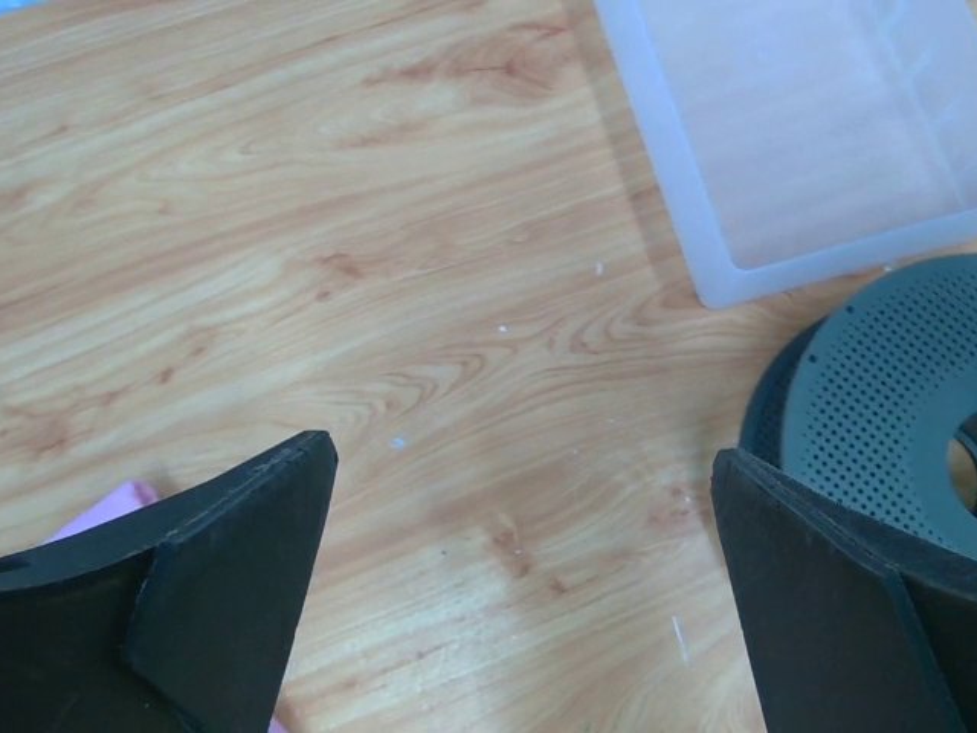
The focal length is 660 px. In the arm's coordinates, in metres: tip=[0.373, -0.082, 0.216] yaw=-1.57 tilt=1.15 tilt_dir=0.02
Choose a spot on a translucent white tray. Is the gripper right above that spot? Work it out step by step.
Translucent white tray: at (843, 148)
Going straight down, the gripper lands at: (535, 514)
Error right in the image: about 0.179 m
Error up in the image: about 0.215 m
Image right, in the arm's axes = (cos(yaw), sin(yaw)) = (cos(-1.57), sin(-1.57)) = (0.001, -1.000)
Image up, in the arm's axes = (-sin(yaw), cos(yaw)) = (1.000, 0.001)
Move = error right * image right + error up * image up = 0.179 * (0.001, -1.000) + 0.215 * (1.000, 0.001) = (0.215, -0.179) m
New position = tip + move = (0.373, -0.082) + (0.215, -0.179) = (0.588, -0.261) m
Distance to move = sqrt(0.215^2 + (-0.179)^2) = 0.280 m
Lined up (within 0.02 m)? 0.280 >= 0.02, so no
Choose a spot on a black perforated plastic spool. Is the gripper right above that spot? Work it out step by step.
Black perforated plastic spool: at (973, 335)
Going straight down, the gripper lands at: (535, 514)
Error right in the image: about 0.197 m
Error up in the image: about 0.078 m
Image right, in the arm's axes = (cos(yaw), sin(yaw)) = (cos(-1.57), sin(-1.57)) = (0.001, -1.000)
Image up, in the arm's axes = (-sin(yaw), cos(yaw)) = (1.000, 0.001)
Move = error right * image right + error up * image up = 0.197 * (0.001, -1.000) + 0.078 * (1.000, 0.001) = (0.078, -0.197) m
New position = tip + move = (0.373, -0.082) + (0.078, -0.197) = (0.451, -0.279) m
Distance to move = sqrt(0.078^2 + (-0.197)^2) = 0.212 m
Lined up (within 0.02 m)? 0.212 >= 0.02, so no
